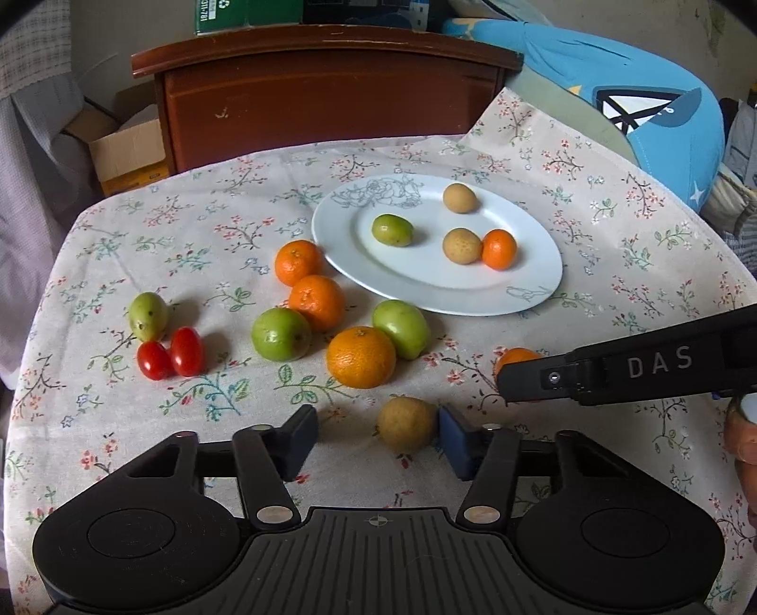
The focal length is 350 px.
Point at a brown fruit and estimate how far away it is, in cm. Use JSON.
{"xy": [407, 423], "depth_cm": 14.7}
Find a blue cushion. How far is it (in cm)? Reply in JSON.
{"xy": [638, 104], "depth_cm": 24.3}
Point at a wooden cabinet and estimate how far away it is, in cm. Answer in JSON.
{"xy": [321, 94], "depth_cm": 34.3}
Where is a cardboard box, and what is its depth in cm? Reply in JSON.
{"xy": [127, 151], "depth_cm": 37.1}
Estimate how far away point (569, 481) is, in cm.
6.6
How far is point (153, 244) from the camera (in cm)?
25.8
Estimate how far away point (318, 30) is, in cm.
27.0
